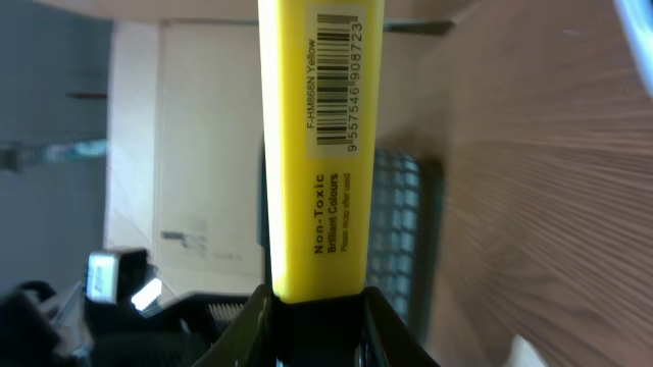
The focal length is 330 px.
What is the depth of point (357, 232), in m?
0.08
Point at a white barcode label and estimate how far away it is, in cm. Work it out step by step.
Location: (334, 19)
Endpoints: (306, 80), (361, 80)
Apparent span = 361 − 306 = 55 px
Actual span ≈ 1.2 cm
Distance from the camera = focal length × actual span / apparent span = 330 × 1.2 / 55 = 7.2 cm
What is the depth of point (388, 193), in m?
0.53
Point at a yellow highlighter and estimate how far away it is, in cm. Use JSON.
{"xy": [320, 35], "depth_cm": 6.6}
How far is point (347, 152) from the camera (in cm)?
7.4
